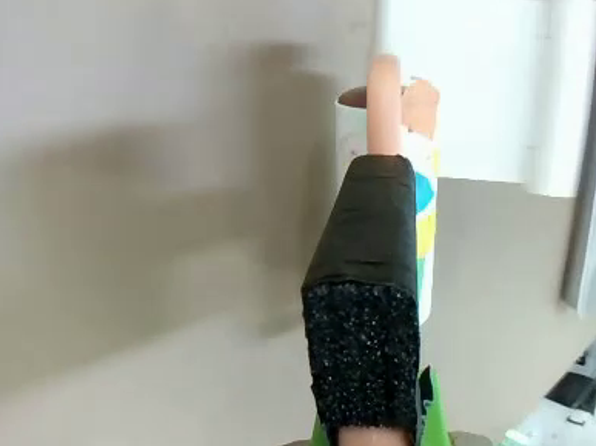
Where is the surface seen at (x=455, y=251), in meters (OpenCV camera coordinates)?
(0.115, 0.020, 0.396)

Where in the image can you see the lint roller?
(425, 202)

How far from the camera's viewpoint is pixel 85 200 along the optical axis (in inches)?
7.33

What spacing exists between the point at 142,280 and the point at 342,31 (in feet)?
0.490

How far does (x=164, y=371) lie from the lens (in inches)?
8.91

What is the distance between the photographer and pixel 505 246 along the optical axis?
47.0 centimetres

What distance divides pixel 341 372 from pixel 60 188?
0.415ft

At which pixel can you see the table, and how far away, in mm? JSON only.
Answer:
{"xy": [82, 179], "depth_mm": 184}

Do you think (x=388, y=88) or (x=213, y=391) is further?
(x=213, y=391)

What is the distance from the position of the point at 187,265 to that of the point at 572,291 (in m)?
0.592

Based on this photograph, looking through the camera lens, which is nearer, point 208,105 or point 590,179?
point 208,105

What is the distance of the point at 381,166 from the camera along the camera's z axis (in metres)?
0.151

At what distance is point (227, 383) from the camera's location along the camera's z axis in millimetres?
256

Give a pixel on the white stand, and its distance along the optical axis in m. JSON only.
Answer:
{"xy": [481, 85], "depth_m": 0.278}

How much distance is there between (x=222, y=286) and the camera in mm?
241

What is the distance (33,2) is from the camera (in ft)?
0.508

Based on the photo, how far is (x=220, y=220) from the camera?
233 millimetres

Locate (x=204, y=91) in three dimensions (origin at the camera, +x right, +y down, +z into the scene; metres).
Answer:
(-0.037, -0.052, 0.213)

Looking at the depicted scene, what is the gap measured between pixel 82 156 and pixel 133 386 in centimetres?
9.6

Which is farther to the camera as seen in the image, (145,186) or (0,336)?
(145,186)
